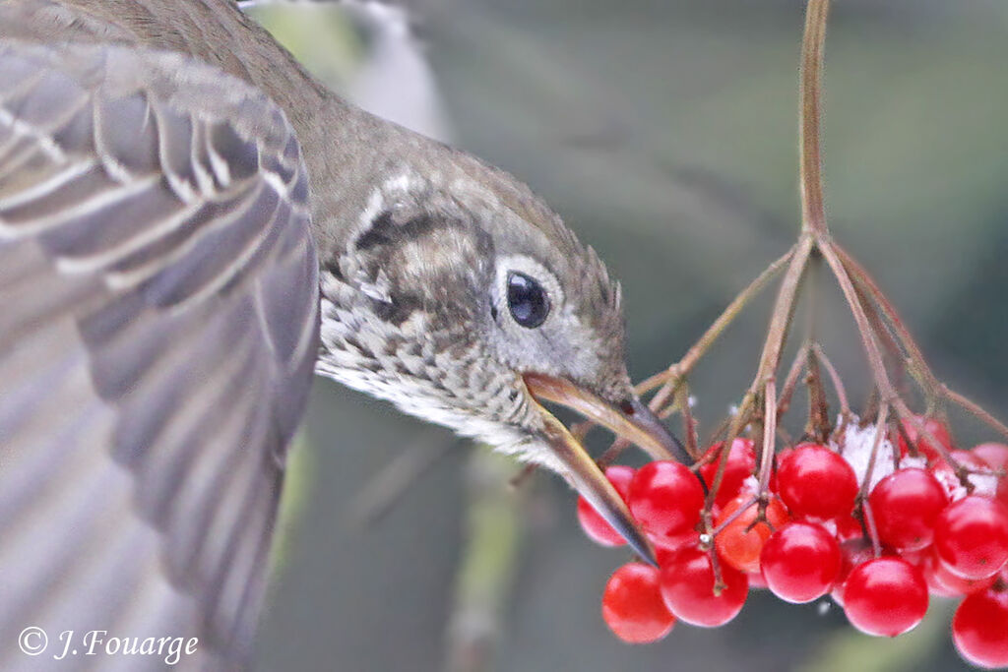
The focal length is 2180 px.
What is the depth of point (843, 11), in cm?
30.8
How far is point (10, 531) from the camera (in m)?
0.20
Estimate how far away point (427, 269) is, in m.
0.26
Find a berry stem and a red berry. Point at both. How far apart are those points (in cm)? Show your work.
Berry stem: at (710, 337), depth ≈ 22.5 cm
Red berry: at (701, 589), depth ≈ 22.4 cm
Difference across the image ≈ 2.6 cm
Depth difference = 22.5 - 22.4 = 0.1 cm
Straight-line distance = √(difference across the image² + depth difference²) = √(2.6² + 0.1²) = 2.6 cm
